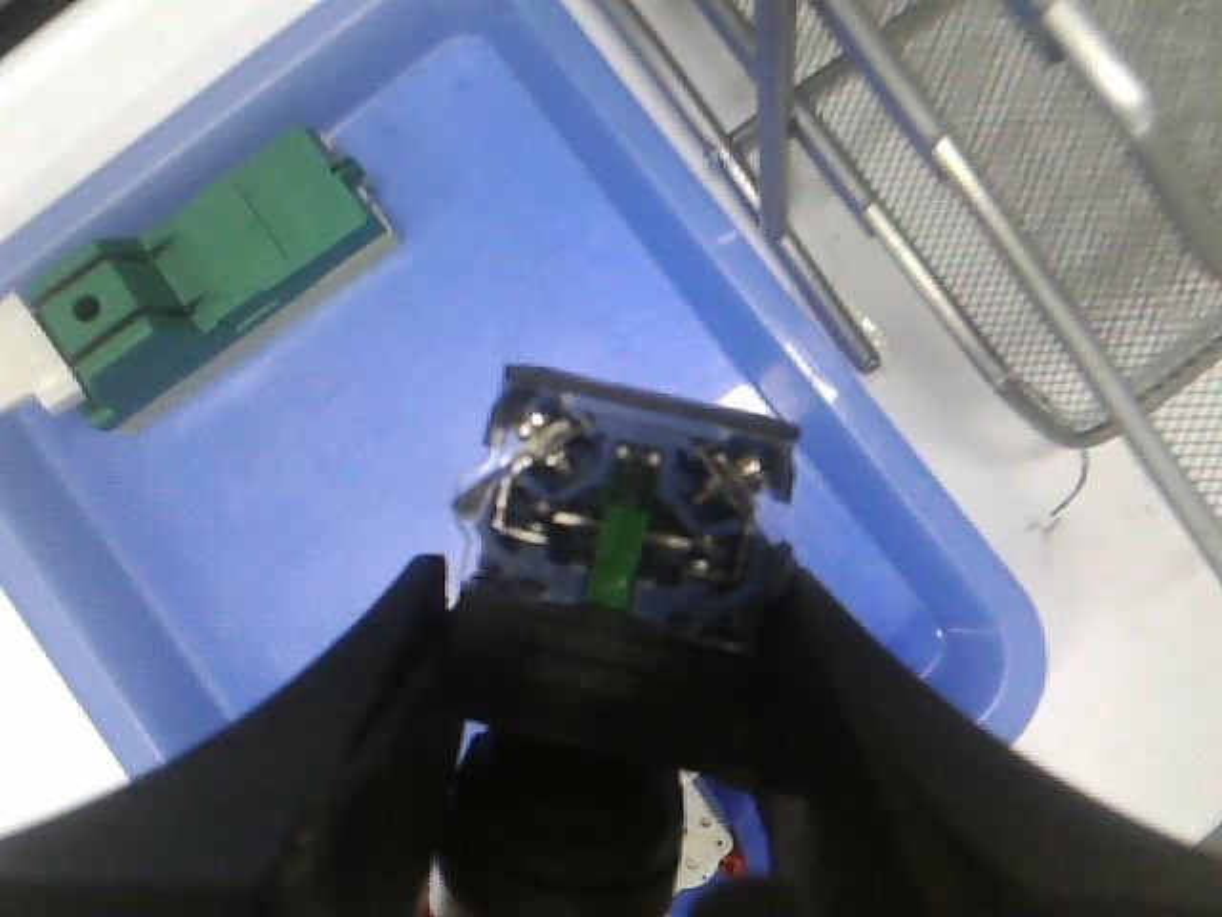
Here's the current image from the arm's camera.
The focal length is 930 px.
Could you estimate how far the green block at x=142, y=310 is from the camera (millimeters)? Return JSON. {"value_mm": 294}
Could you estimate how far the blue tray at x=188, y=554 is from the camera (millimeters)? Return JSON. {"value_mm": 335}
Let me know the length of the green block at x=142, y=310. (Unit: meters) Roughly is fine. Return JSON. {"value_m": 0.11}
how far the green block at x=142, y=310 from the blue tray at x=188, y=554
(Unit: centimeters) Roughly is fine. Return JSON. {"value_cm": 9}
